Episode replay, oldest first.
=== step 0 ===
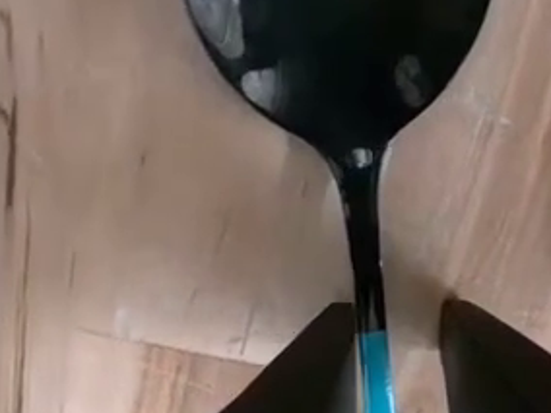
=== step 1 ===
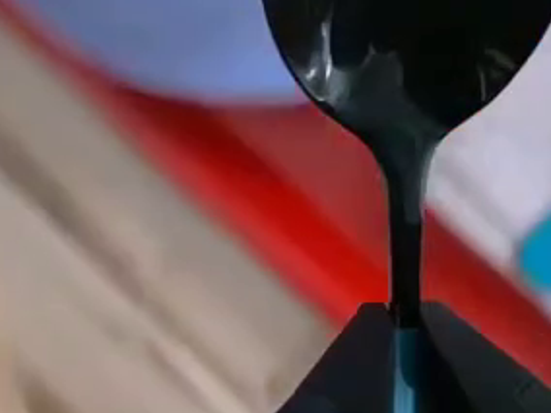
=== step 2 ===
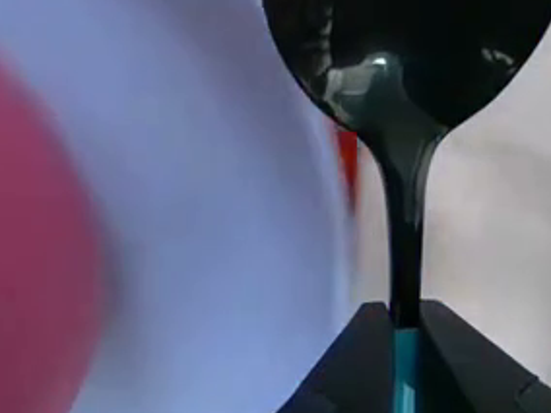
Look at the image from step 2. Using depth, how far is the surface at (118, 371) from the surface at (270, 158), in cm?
approximately 9.8 cm
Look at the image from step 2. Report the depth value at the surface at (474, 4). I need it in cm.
approximately 8.6 cm
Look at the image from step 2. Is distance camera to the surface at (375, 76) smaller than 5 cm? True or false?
false
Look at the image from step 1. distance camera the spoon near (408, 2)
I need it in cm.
approximately 8.6 cm
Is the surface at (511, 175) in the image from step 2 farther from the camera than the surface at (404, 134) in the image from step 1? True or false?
true
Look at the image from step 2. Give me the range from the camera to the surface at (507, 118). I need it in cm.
approximately 13.8 cm
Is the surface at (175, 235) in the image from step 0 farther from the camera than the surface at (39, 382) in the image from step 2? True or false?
false
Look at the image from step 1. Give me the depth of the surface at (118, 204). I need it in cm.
approximately 25.0 cm
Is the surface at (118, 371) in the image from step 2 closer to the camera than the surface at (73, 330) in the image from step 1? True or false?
true
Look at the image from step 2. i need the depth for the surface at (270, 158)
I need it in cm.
approximately 16.9 cm
